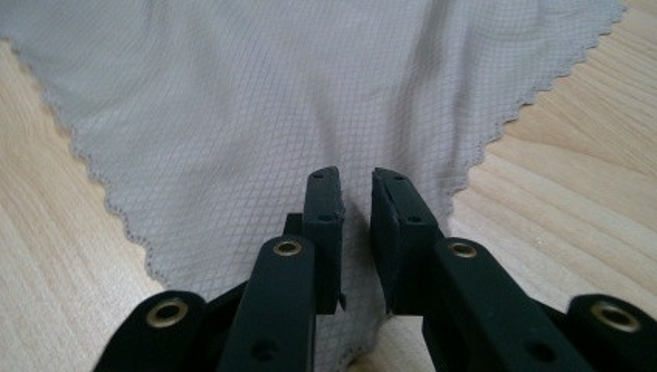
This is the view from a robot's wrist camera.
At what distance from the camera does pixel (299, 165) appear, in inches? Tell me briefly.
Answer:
Pixel (299, 165) lies at roughly 4.9 inches from the camera.
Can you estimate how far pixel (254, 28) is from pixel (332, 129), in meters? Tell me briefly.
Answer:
The segment joining pixel (332, 129) and pixel (254, 28) has a length of 0.069 meters.
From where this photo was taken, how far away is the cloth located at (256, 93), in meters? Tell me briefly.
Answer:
The distance from the camera to the cloth located at (256, 93) is 0.140 meters.
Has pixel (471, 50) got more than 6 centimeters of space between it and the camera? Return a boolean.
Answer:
True
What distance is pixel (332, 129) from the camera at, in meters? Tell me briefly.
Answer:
Pixel (332, 129) appears at a camera distance of 0.132 meters.
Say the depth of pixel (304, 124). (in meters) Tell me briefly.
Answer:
Measured from the camera, pixel (304, 124) is 0.132 meters away.
